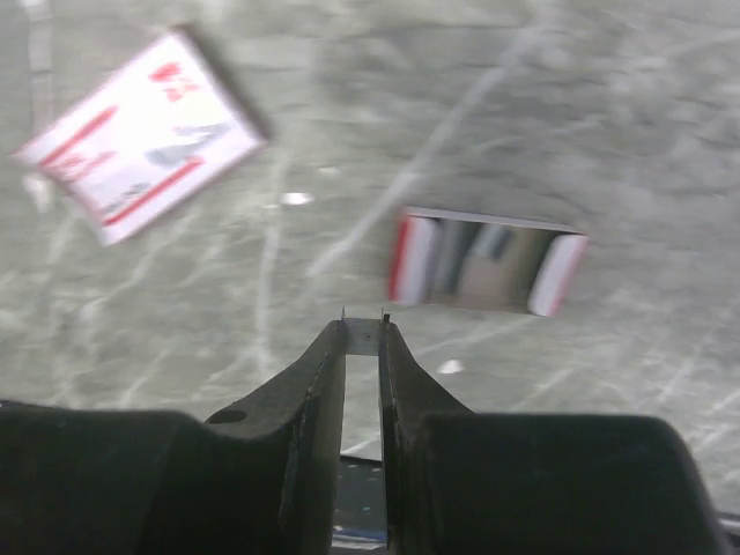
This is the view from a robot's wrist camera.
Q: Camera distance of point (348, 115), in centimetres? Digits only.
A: 15.1
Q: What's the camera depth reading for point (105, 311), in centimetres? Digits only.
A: 18.4
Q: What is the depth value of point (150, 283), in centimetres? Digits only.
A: 17.9
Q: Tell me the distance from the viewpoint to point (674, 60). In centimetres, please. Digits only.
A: 14.8
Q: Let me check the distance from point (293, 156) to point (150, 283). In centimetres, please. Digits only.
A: 7.8
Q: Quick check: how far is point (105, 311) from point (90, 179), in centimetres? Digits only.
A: 6.4
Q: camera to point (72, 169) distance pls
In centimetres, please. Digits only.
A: 14.2
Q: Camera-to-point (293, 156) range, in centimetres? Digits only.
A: 15.7
